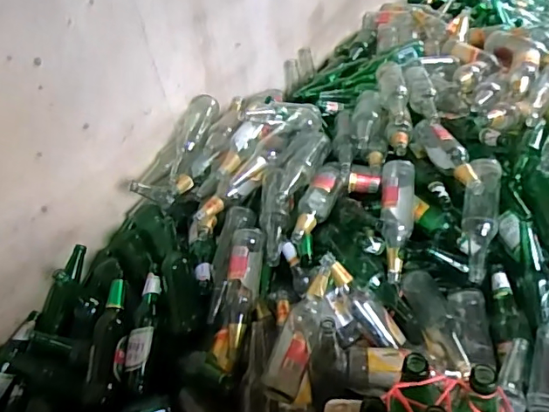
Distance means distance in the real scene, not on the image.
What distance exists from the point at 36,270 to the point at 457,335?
89.4 cm

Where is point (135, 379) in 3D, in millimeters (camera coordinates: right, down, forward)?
(-275, 344, 984)

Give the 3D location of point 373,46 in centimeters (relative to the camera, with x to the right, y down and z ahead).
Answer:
(32.5, -52.5, 164.6)

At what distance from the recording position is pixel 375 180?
1.16 metres

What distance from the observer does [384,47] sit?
1640mm

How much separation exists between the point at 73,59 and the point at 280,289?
0.65m

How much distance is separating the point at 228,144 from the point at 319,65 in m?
0.60

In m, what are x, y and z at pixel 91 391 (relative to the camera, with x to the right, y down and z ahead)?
(-0.355, 0.359, 0.959)

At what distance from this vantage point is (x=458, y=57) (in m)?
1.43

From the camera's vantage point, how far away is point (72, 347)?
1.06 m

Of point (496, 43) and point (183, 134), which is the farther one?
point (496, 43)

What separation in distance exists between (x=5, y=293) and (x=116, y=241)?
0.26m

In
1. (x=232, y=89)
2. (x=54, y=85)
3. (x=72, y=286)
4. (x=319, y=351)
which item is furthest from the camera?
(x=232, y=89)

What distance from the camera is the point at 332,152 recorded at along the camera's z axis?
47.96 inches

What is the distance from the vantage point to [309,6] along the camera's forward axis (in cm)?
154.7

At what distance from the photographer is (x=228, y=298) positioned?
102.9cm

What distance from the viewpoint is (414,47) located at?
56.87 inches

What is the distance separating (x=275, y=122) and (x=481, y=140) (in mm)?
466

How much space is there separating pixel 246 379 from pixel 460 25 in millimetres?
1233

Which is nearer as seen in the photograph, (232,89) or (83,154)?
(83,154)

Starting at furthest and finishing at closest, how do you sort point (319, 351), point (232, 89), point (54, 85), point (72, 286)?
point (232, 89) → point (72, 286) → point (54, 85) → point (319, 351)

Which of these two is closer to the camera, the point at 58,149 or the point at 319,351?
the point at 319,351

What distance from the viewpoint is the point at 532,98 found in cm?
125.5
